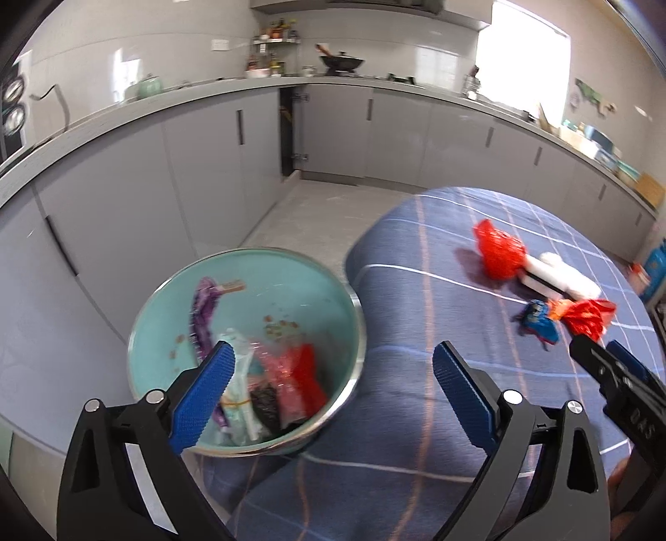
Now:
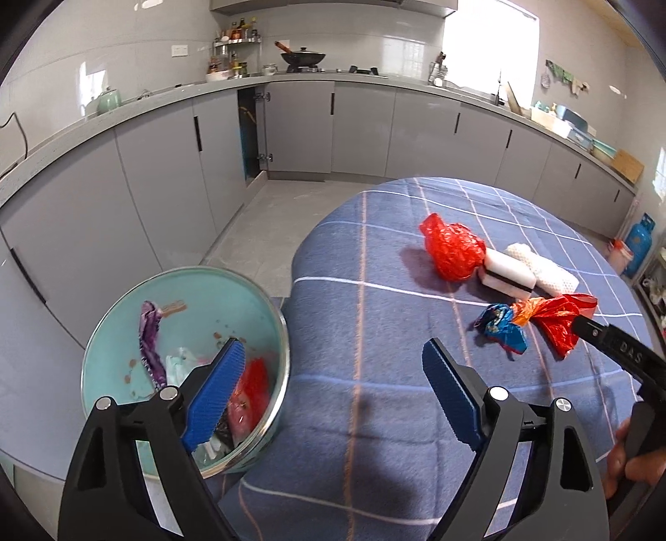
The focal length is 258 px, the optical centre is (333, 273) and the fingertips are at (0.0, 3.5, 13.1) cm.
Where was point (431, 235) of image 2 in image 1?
[483, 237]
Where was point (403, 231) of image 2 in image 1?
[454, 233]
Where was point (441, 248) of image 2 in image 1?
[492, 249]
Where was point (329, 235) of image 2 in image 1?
[393, 230]
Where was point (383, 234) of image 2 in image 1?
[438, 234]
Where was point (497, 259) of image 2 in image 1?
[535, 263]
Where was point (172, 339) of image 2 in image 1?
[225, 319]
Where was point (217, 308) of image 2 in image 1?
[276, 291]
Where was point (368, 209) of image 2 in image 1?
[424, 212]
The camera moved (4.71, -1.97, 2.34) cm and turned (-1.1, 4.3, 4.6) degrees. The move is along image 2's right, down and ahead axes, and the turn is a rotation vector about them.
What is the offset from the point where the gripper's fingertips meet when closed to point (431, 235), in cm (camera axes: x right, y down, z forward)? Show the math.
In image 1: (483, 237)
Lens distortion: too large to triangulate
Depth: about 22.6 cm
Right of the camera: about 9.2 cm
Down from the camera: about -3.6 cm
From the fingertips = (right, down, depth) - fingertips = (9.2, -3.6, 22.6) - (0.0, 3.5, 13.1) = (9.2, -7.1, 9.5) cm
Between the fingers? no
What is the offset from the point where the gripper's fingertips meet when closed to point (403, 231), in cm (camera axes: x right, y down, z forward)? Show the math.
In image 1: (454, 233)
Lens distortion: too large to triangulate
Depth: about 29.1 cm
Right of the camera: about 8.2 cm
Down from the camera: about -5.0 cm
From the fingertips = (right, down, depth) - fingertips = (8.2, -5.0, 29.1) - (0.0, 3.5, 13.1) = (8.2, -8.5, 16.0) cm
Between the fingers? no
